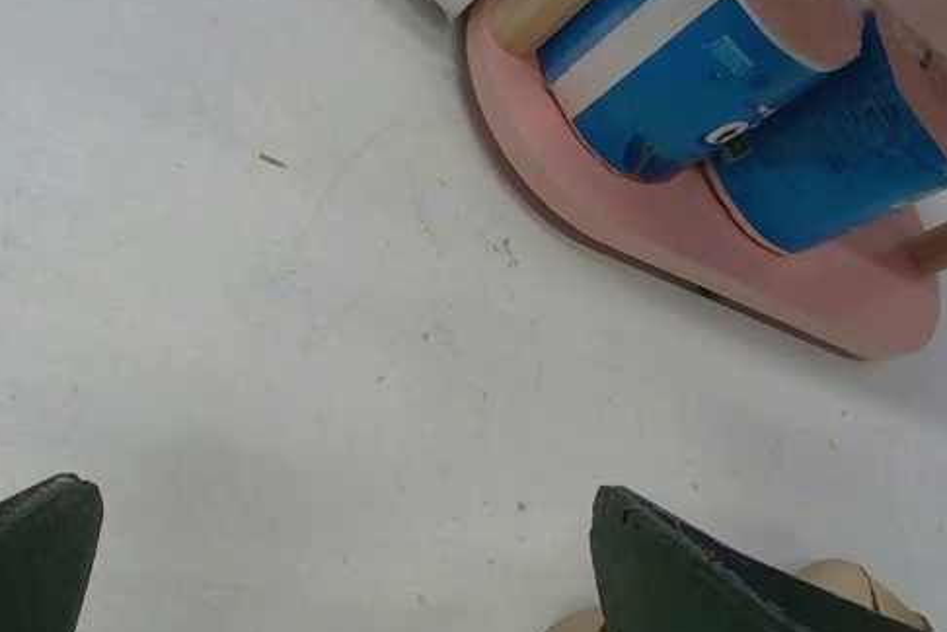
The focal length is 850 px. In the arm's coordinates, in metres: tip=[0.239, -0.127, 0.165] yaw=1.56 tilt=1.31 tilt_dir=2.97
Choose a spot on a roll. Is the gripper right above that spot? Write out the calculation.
Roll: pixel (721, 26)
Spot straight below the gripper: (109, 605)
Gap right in the image: about 0.193 m
Gap up in the image: about 0.238 m
Image right, in the arm's axes = (cos(yaw), sin(yaw)) = (cos(1.56), sin(1.56)) = (0.011, 1.000)
Image up, in the arm's axes = (-sin(yaw), cos(yaw)) = (-1.000, 0.011)
Move = gap right * image right + gap up * image up = 0.193 * (0.011, 1.000) + 0.238 * (-1.000, 0.011) = (-0.236, 0.196) m
Target = tip + move = (0.239, -0.127) + (-0.236, 0.196) = (0.003, 0.069) m
Distance to move = sqrt((-0.236)^2 + 0.196^2) = 0.307 m
Lined up (within 0.02 m)? 0.307 >= 0.02, so no
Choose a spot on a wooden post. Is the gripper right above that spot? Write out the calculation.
Wooden post: pixel (527, 10)
Spot straight below the gripper: (109, 605)
Gap right in the image: about 0.146 m
Gap up in the image: about 0.280 m
Image right, in the arm's axes = (cos(yaw), sin(yaw)) = (cos(1.56), sin(1.56)) = (0.011, 1.000)
Image up, in the arm's axes = (-sin(yaw), cos(yaw)) = (-1.000, 0.011)
Move = gap right * image right + gap up * image up = 0.146 * (0.011, 1.000) + 0.280 * (-1.000, 0.011) = (-0.278, 0.149) m
Target = tip + move = (0.239, -0.127) + (-0.278, 0.149) = (-0.039, 0.022) m
Distance to move = sqrt((-0.278)^2 + 0.149^2) = 0.315 m
Lined up (within 0.02 m)? 0.315 >= 0.02, so no
